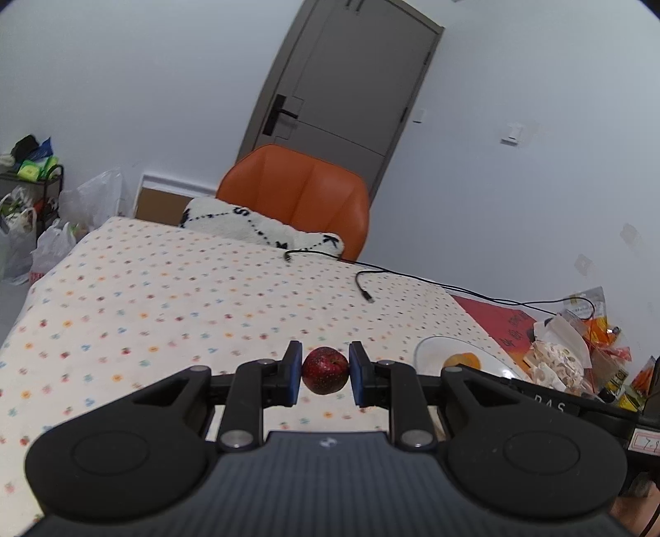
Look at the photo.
Input: How much farther off is the dotted cloth located at (165, 297) than the dark red fruit located at (325, 371)? Reply in plain English.
Output: 0.16 m, approximately.
Input: How far is the orange chair located at (297, 190) from where the picture was taken? Reply in plain English.
Output: The orange chair located at (297, 190) sits about 0.95 m away.
Input: Camera-to-pixel (361, 128) range? Reply in plain English.
Output: That's 1.65 m.
Input: Depth-wise, pixel (338, 130) or pixel (295, 70): which comes first? Reply in plain English.
Output: Pixel (295, 70).
Input: Can you see whether pixel (366, 38) or pixel (439, 337) is farther from the camera? Reply in plain English.
Output: The more distant is pixel (366, 38).
Input: Find the distance between the orange chair located at (297, 190) and the dark red fruit located at (325, 371). Reply in plain English.
Output: It's about 0.88 m.
Input: From the camera, how far is pixel (438, 254)? Reply in plain English.
Output: That's 1.35 m.
